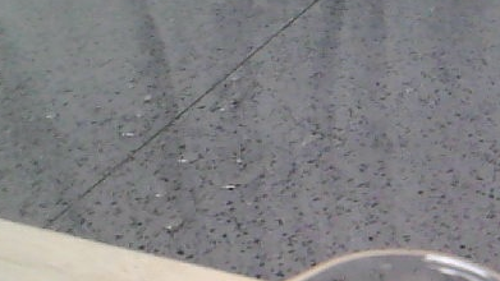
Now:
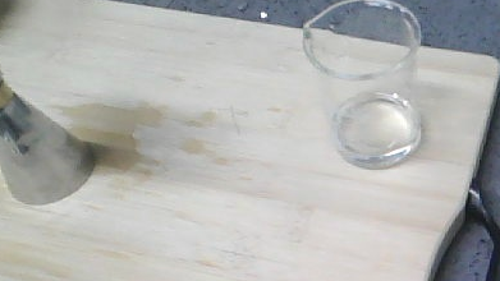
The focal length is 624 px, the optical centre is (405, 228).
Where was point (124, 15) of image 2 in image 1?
out of view
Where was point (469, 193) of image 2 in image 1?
out of view
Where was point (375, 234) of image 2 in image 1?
out of view
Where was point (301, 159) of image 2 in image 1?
out of view
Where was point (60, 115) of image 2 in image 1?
out of view
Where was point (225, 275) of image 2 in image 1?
out of view
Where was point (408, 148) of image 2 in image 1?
out of view
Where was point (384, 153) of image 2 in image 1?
out of view
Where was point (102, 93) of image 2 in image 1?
out of view
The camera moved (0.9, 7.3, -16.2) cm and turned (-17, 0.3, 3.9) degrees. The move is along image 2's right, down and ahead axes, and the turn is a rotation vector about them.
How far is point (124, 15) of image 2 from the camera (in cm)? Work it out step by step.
In image 1: out of view, so can't triangulate
Estimated depth ≈ 36.6 cm
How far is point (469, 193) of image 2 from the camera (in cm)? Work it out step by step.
In image 1: out of view, so can't triangulate
Estimated depth ≈ 28.9 cm
